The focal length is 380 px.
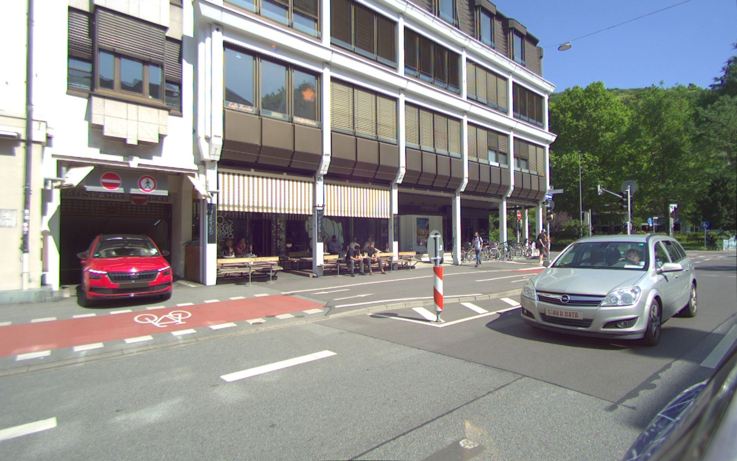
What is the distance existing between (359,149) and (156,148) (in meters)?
7.10

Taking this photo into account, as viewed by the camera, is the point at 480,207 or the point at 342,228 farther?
the point at 480,207

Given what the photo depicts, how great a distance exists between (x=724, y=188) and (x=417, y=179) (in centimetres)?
4070

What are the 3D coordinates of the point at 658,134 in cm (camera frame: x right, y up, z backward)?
(4815, 1434, -6221)

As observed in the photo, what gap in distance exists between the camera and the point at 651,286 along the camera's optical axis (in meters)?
4.99

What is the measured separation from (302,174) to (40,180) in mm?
7583

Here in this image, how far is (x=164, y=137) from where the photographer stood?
440 inches

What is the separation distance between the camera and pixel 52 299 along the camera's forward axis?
888 centimetres

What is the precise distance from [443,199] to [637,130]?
60653mm

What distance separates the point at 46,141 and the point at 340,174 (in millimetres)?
8903

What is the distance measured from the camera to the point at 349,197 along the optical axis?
15.3m

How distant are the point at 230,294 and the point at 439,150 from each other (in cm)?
1205

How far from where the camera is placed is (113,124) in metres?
9.97

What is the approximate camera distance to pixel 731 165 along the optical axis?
41.4 meters

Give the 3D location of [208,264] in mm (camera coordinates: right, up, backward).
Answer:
(-4750, -1149, -11692)

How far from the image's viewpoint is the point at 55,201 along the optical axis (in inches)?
463

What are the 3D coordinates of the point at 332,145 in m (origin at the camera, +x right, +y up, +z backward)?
(-1.13, 2.91, -14.19)

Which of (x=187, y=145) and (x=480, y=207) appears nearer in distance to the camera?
(x=187, y=145)

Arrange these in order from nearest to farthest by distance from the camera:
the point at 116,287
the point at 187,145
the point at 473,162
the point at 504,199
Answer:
the point at 116,287
the point at 187,145
the point at 473,162
the point at 504,199

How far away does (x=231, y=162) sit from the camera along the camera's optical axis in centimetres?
1242

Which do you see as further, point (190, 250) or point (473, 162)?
point (473, 162)

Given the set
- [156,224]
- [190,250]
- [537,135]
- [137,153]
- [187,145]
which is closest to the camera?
[137,153]

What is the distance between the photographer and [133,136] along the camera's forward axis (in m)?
10.2
